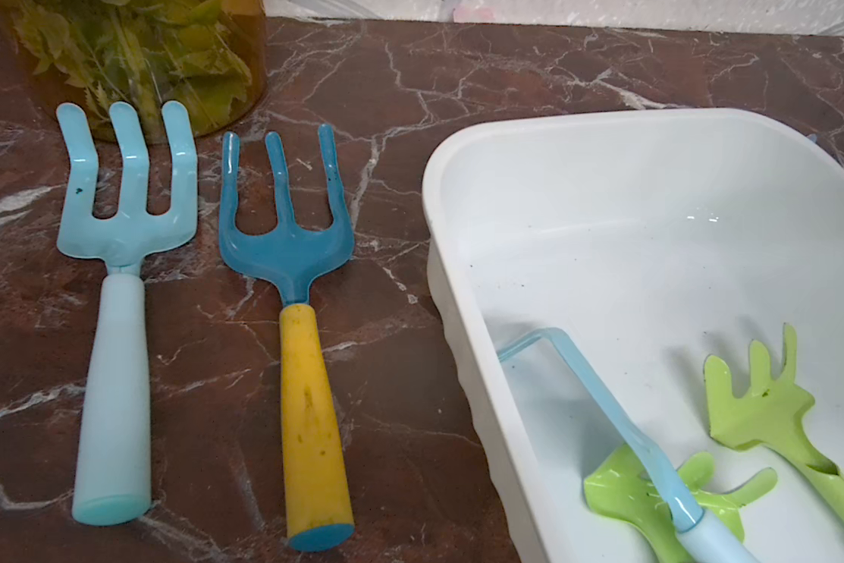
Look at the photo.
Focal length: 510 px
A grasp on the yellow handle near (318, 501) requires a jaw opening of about 2.3 cm.
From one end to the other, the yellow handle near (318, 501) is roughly 10.1 cm.
